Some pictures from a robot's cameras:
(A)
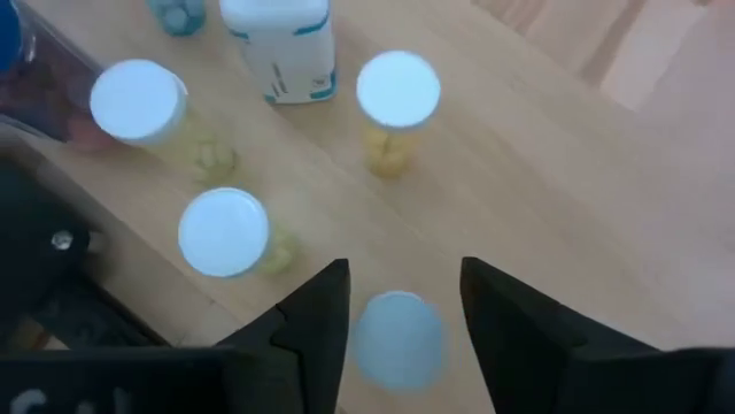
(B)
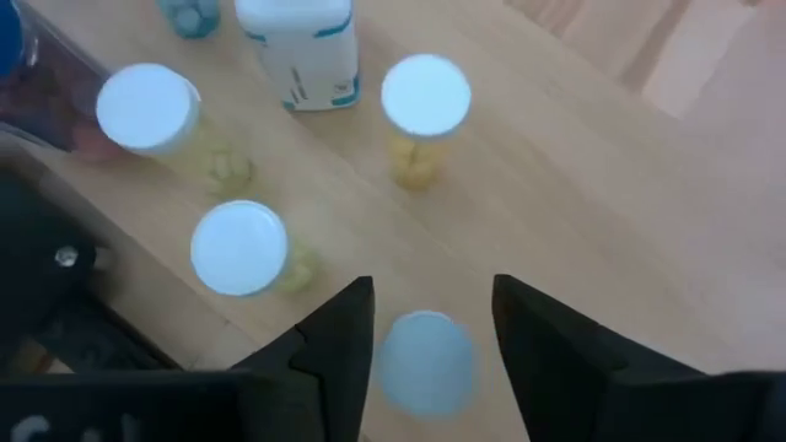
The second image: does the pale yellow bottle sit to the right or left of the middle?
Left
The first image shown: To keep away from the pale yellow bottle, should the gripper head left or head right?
Right
